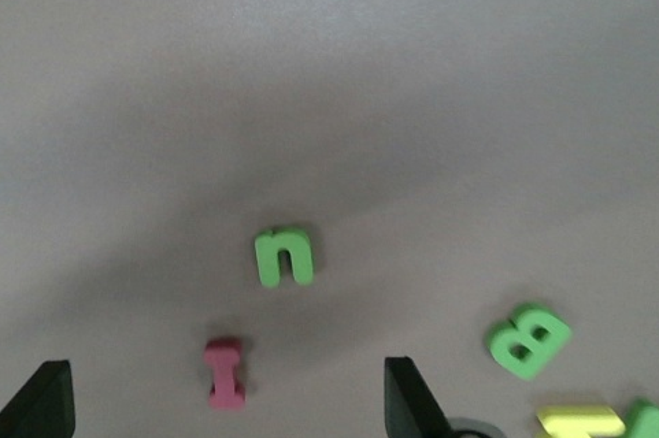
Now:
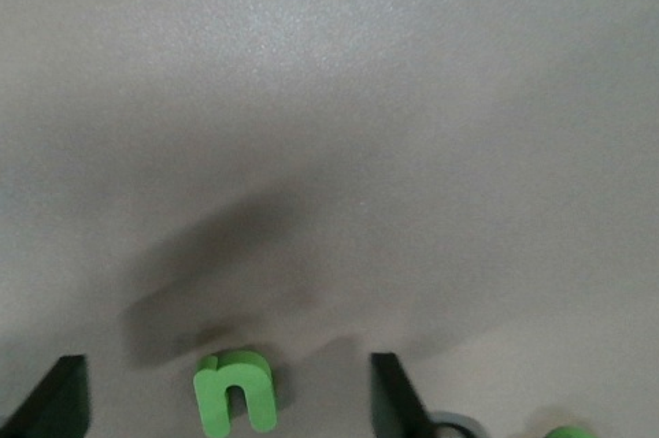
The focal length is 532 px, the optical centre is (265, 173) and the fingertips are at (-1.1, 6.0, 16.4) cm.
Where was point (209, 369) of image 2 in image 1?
[267, 235]
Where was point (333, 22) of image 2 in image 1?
out of view
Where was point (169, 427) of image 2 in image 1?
[236, 278]
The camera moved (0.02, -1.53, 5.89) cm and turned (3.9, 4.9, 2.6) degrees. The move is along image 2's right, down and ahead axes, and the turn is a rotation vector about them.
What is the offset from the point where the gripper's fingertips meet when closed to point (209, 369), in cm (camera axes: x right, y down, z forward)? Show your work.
Match in image 1: (267, 235)
Lens distortion: small
Without the rotation = (267, 235) rotated by (-3.9, -4.9, -2.6) degrees = (225, 273)
Parallax in y = 273 - 369 = -96 px
Pixels from centre = 273 - 173 = 100 px
Depth = (focal length · move down - pixels from centre · move ahead) / parallax = (532 · (-1.53) - 100 · 5.89) / (-96) = (-813.96 - 589) / (-96) = -1402.96 / (-96) = 14.6 cm
Right of the camera = (x - centre x) · depth / focal length = (209 - 265) · 14.6 / 532 = -1.5 cm
Down from the camera = (y - centre y) · depth / focal length = (369 - 173) · 14.6 / 532 = 5.4 cm
Offset = (right, down, depth) - fingertips = (-1.5, 5.4, 14.6) - (-1.1, 6.0, 16.4) = (-0.4, -0.6, -1.8) cm
Is that point where the fingertips would close? yes
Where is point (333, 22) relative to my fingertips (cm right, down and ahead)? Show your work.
Match in image 1: out of view, so can't triangulate
Estimated depth ≈ 14.8 cm
Right of the camera = (x - centre x) · depth / focal length = (333 - 265) · 14.8 / 532 = 1.9 cm
Down from the camera = (y - centre y) · depth / focal length = (22 - 173) · 14.8 / 532 = -4.2 cm
Offset = (right, down, depth) - fingertips = (1.9, -4.2, 14.8) - (-1.1, 6.0, 16.4) = (3.0, -10.2, -1.6) cm
Is that point where the fingertips would close? no
